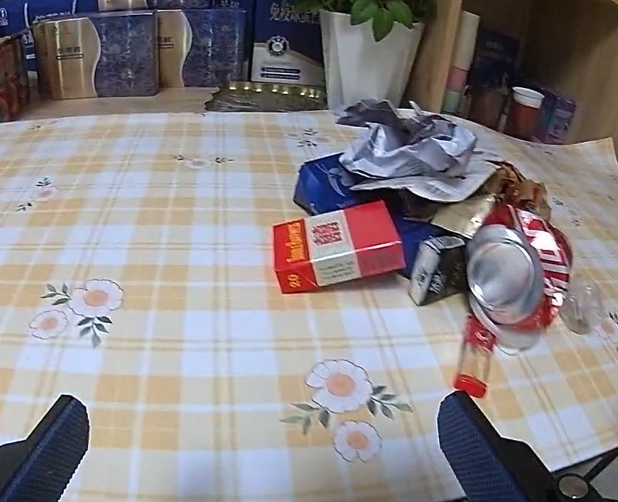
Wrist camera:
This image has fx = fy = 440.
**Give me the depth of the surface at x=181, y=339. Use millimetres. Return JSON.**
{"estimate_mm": 257}

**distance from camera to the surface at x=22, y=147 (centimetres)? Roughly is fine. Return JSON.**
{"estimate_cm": 46}

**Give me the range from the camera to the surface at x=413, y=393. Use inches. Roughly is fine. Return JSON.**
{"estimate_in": 10}

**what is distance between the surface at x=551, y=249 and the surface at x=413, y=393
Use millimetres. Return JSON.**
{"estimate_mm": 165}

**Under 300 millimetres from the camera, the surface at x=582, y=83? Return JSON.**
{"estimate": false}

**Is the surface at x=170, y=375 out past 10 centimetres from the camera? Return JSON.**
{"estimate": true}

